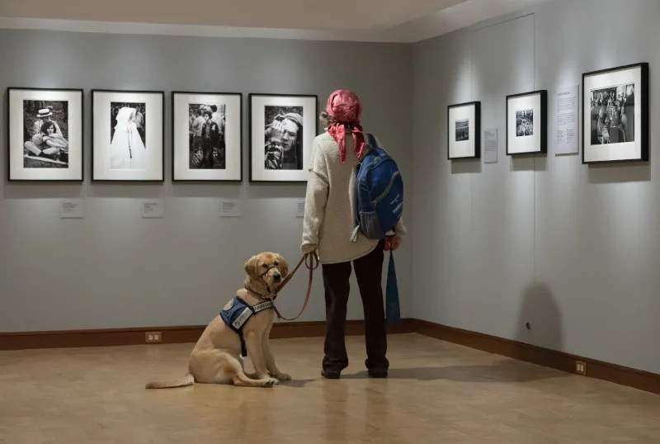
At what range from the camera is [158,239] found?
8781 millimetres

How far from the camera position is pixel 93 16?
26.6 ft

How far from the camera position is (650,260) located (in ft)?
20.3

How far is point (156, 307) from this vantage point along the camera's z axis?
879 cm

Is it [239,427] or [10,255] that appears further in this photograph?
[10,255]

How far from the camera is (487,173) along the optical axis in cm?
812

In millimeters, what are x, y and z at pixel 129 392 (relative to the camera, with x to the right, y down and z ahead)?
(-1312, 1117, 6281)

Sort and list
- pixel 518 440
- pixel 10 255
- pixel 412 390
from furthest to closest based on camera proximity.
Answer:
pixel 10 255 > pixel 412 390 > pixel 518 440

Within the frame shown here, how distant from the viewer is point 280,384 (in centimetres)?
645

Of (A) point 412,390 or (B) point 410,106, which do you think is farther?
(B) point 410,106

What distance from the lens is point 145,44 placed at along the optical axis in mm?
8727

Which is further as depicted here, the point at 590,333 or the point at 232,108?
the point at 232,108

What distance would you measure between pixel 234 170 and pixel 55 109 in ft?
5.51

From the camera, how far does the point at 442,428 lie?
511 cm

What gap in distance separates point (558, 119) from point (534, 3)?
0.99m

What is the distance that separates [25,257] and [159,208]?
49.3 inches

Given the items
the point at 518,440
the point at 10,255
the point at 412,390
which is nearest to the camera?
the point at 518,440

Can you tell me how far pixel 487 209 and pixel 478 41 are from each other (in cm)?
145

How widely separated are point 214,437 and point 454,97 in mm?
4715

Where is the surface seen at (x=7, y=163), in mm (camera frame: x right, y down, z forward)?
(-2829, -509, 8391)

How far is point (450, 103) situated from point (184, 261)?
2839mm

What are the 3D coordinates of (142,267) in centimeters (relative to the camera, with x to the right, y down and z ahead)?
(-171, 42, 875)

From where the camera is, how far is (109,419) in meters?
5.40
